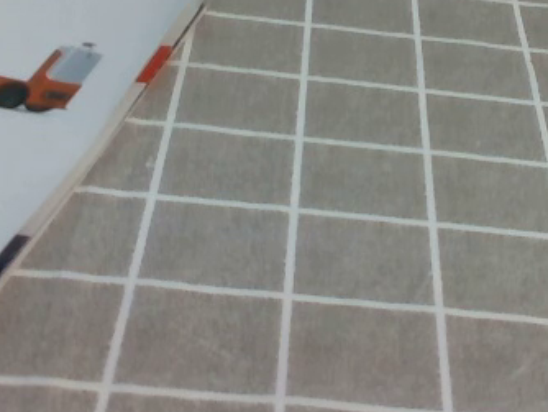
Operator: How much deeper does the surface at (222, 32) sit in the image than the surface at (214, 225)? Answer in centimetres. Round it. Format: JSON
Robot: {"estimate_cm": 8}
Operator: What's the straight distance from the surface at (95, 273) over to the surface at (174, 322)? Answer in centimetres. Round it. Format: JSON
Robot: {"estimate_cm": 3}
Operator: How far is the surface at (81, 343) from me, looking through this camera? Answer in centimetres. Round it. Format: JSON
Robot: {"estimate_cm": 29}
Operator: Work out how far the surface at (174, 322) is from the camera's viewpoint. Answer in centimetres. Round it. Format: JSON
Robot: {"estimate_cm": 30}
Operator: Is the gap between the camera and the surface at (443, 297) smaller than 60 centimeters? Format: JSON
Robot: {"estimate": true}
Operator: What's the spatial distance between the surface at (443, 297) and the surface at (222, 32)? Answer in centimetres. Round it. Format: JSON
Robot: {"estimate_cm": 16}
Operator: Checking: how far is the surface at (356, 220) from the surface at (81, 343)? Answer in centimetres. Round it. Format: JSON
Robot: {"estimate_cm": 10}
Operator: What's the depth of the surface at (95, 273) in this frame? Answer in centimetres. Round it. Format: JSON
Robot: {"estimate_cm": 31}
